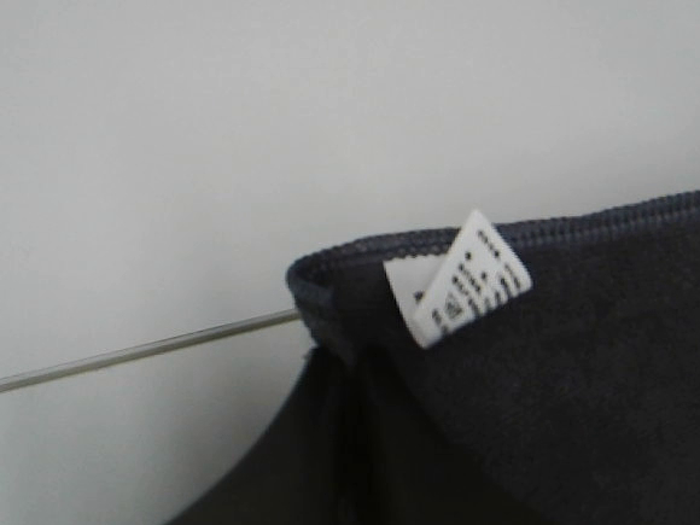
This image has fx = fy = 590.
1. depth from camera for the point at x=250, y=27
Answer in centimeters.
29.5
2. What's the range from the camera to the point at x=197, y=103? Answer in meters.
0.263
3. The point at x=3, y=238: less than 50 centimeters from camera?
Yes.
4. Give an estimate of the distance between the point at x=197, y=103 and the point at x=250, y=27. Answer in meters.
0.060
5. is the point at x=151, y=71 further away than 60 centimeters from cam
No.
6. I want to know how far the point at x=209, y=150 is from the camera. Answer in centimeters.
24.9
